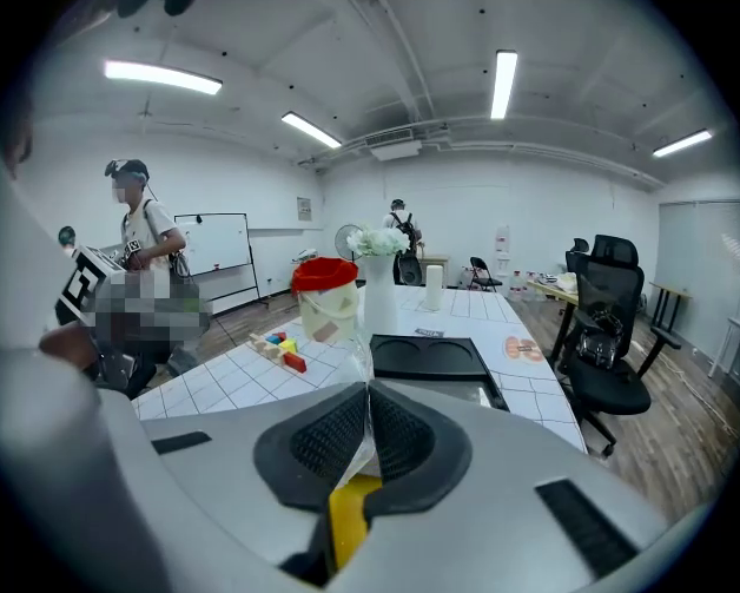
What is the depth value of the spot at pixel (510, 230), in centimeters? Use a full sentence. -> The distance between the lens and the spot at pixel (510, 230) is 269.0 centimeters.
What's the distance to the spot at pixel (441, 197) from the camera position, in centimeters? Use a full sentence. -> The depth of the spot at pixel (441, 197) is 317.3 centimeters.
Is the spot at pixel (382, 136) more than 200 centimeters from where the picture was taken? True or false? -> true
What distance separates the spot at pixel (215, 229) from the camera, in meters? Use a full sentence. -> The estimated depth of the spot at pixel (215, 229) from the camera is 2.193 meters.
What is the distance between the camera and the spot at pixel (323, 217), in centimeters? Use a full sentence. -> From the viewpoint of this photo, the spot at pixel (323, 217) is 458.1 centimeters away.
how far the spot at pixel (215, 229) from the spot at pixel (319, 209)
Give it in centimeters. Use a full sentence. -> In the real scene, the spot at pixel (215, 229) and the spot at pixel (319, 209) are separated by 279.2 centimeters, point to point.
